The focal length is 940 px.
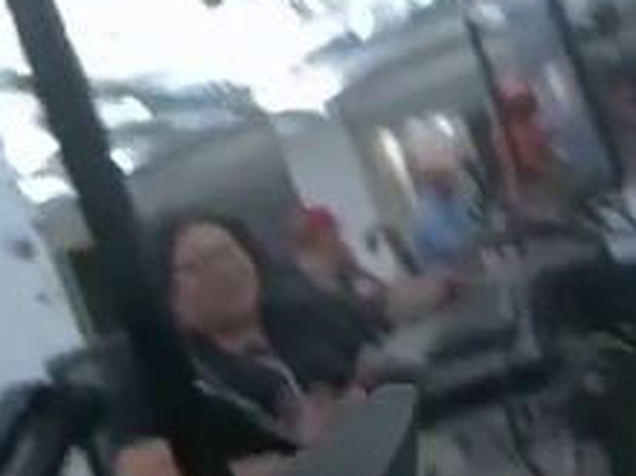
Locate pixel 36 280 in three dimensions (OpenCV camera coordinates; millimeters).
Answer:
(-1202, 185, 4290)

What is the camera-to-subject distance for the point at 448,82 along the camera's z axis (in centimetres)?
429.6

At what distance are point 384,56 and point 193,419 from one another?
142.64 inches

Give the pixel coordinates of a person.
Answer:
(204, 355)

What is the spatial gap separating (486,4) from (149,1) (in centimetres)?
153.5

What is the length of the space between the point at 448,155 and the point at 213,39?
1.20 meters

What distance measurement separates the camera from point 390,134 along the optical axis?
4.34 m

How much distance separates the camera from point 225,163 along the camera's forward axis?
14.442 feet

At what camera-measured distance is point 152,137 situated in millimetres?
4430

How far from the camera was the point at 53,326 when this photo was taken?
428.6cm

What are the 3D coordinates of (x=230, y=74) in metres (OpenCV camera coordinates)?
(-0.377, -0.744, 4.400)

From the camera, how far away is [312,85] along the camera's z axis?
4.37 m

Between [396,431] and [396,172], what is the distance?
4.26 m

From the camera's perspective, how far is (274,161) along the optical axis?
14.380ft

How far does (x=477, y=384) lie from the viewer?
1359 millimetres
